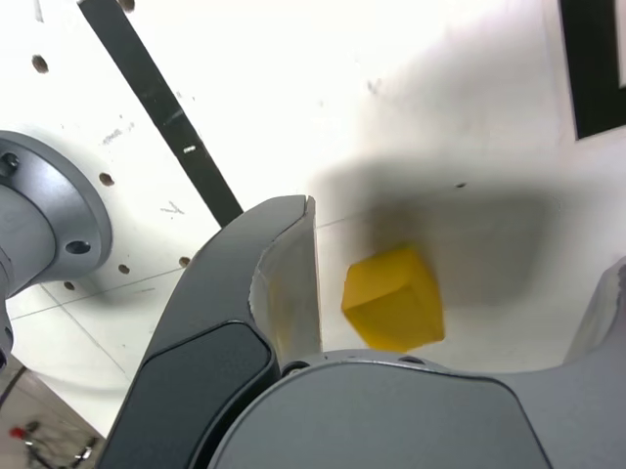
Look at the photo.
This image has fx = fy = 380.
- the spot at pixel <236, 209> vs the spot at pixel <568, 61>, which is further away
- The spot at pixel <236, 209>.
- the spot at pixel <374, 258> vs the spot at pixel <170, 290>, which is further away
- The spot at pixel <170, 290>.
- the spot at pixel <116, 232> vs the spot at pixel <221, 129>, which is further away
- The spot at pixel <116, 232>.
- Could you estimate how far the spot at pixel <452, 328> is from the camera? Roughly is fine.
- 243 mm.
